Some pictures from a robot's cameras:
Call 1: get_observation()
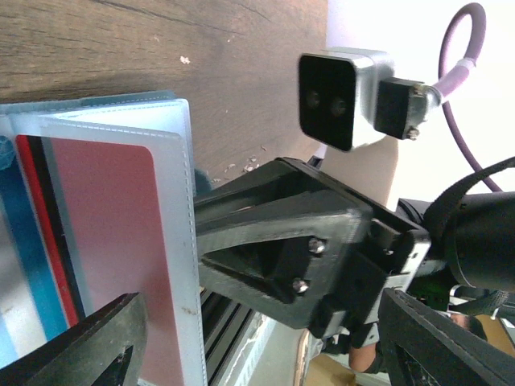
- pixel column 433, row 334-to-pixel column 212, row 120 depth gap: 15.2 cm
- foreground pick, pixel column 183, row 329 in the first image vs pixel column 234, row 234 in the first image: Pixel column 183, row 329 in the first image
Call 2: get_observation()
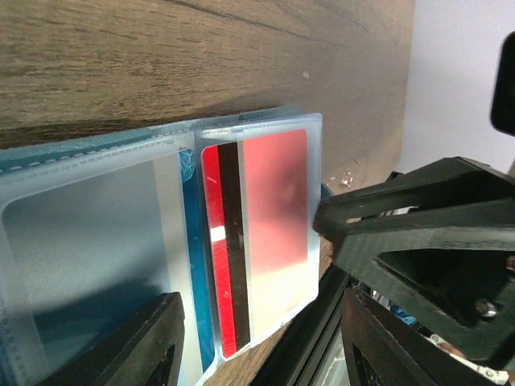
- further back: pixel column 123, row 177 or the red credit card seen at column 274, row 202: The red credit card seen at column 274, row 202
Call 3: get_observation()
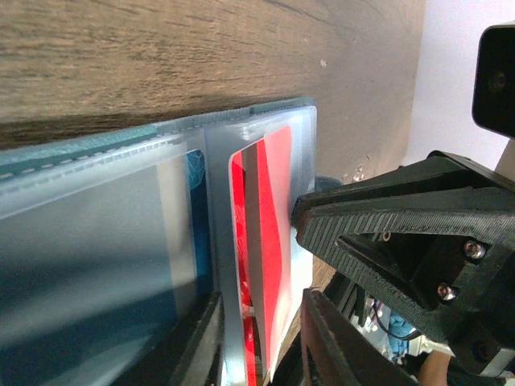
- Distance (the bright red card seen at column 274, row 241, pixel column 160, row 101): 6.2 cm
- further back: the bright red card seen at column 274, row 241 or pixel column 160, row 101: The bright red card seen at column 274, row 241
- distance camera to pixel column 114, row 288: 6.6 cm
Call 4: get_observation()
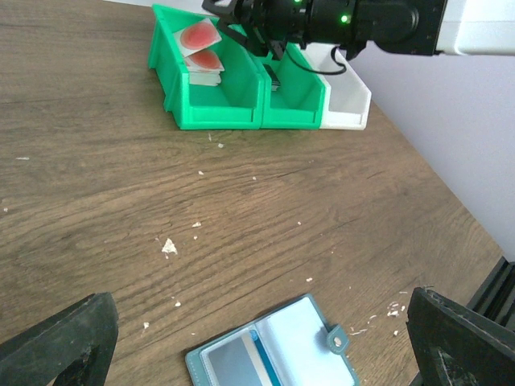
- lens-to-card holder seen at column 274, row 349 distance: 30.2 cm
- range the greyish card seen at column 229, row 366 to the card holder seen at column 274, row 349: 4.8 cm
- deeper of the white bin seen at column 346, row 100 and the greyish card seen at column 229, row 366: The white bin
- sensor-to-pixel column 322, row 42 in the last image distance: 36.1 cm
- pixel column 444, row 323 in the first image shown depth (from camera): 6.9 cm
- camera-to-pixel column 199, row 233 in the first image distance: 12.0 cm
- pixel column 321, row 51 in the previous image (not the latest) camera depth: 16.2 cm
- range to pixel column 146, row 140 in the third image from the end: 8.3 cm
